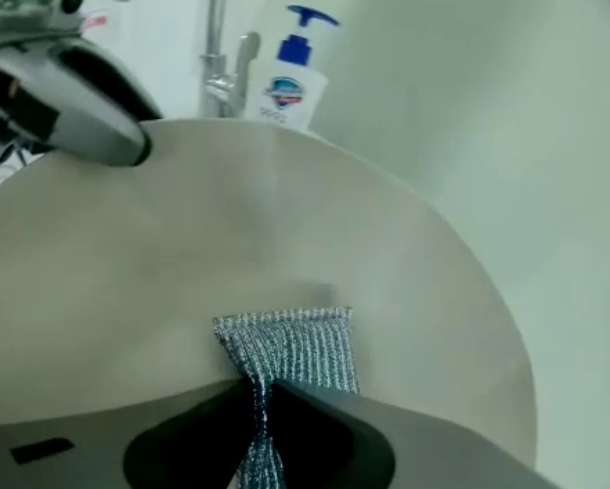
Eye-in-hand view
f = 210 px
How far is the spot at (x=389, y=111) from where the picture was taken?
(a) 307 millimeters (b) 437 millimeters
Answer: a
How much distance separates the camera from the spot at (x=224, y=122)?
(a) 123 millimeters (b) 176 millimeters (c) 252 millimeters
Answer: a
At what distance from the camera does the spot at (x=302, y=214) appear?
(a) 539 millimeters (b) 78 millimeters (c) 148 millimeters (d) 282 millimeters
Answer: c
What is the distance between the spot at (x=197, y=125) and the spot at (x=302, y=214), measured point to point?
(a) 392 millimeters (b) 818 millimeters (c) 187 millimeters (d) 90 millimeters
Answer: d
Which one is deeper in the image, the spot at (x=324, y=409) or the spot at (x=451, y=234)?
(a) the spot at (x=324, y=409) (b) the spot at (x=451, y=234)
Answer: b
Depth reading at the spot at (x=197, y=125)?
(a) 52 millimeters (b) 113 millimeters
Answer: b
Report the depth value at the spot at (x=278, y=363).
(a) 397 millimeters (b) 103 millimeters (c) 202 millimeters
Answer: b
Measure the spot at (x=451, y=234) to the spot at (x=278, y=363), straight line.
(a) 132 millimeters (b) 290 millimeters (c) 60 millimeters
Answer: a
